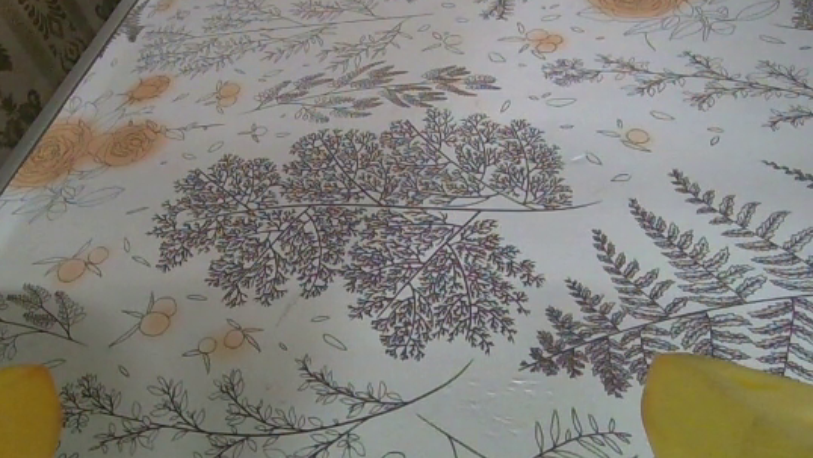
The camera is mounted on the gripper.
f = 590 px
The gripper tips — how far from the floral cloth located at (425, 154), in cm? Answer in JSON.
=> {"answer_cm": 14.4}
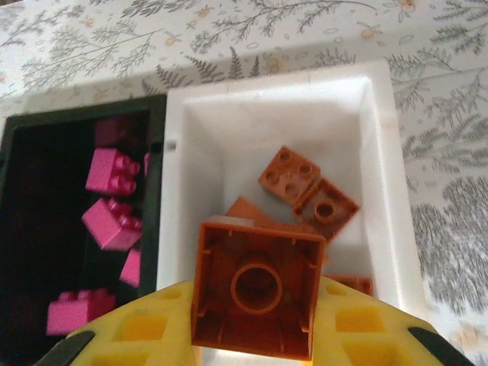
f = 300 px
The gripper tips — how far from the pink brick located at (112, 173), in cm? Answer in JSON.
=> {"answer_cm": 17.2}
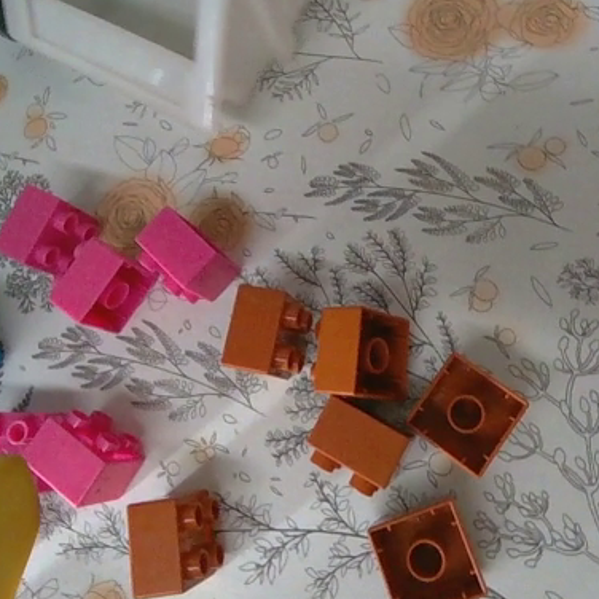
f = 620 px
The gripper tips — how far from the brown lego located at (469, 414), in cm? Answer in JSON.
=> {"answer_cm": 13.7}
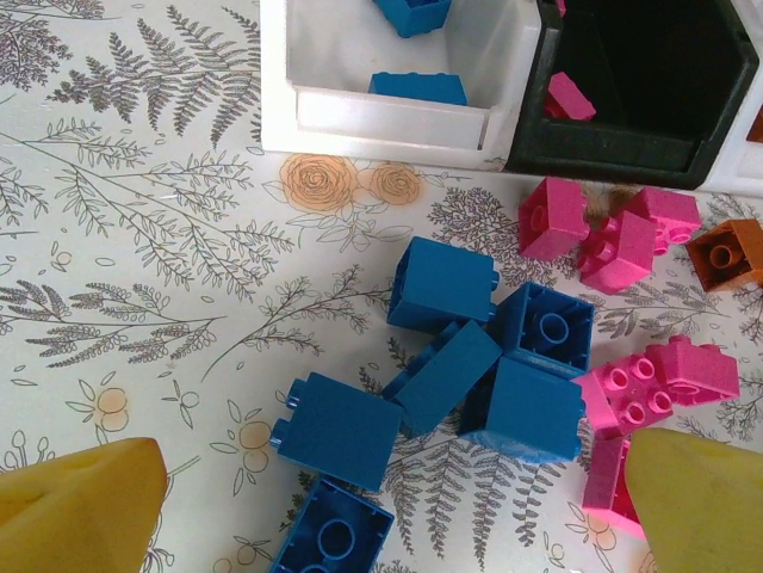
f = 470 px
The gripper tips — how far from the black container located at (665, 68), in cm? Answer in JSON.
=> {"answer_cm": 29.7}
